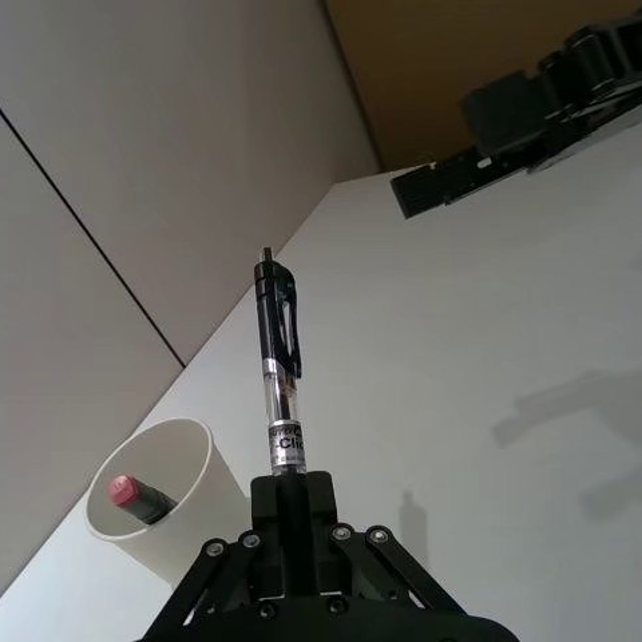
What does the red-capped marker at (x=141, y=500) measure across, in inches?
Roughly 0.6 inches.
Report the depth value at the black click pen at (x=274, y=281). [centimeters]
Roughly 19.8 centimeters.
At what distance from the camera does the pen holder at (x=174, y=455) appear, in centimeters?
Roughly 35.0 centimeters.
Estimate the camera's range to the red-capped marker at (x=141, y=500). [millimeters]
Roughly 253 millimeters.
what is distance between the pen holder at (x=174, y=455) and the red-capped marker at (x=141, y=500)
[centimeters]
Roughly 9.7 centimeters.
